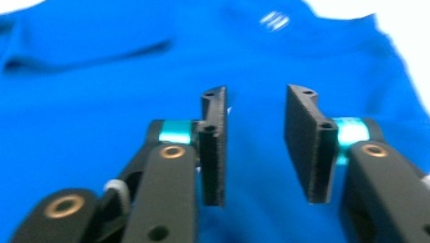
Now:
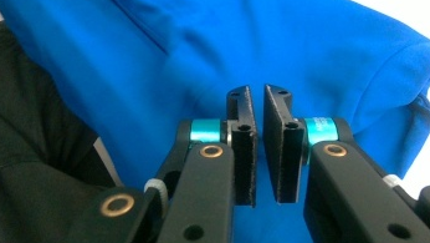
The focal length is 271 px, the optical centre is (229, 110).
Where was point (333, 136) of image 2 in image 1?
on the gripper
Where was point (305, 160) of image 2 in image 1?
on the gripper
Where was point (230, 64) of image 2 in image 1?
hidden
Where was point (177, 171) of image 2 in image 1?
on the gripper
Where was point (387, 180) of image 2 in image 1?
on the gripper
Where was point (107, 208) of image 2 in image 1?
on the gripper
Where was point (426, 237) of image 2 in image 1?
on the gripper
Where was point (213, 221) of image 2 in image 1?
on the gripper
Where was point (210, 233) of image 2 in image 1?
on the gripper
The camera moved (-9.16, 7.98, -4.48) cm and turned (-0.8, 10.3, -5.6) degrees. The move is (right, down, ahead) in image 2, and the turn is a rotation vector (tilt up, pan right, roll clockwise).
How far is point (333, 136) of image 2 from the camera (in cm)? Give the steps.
Same point in image 1: it moves with the camera, so can't triangulate
Depth ≈ 8.5 cm
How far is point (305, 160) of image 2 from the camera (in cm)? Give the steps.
Same point in image 1: it moves with the camera, so can't triangulate
Depth ≈ 8.9 cm
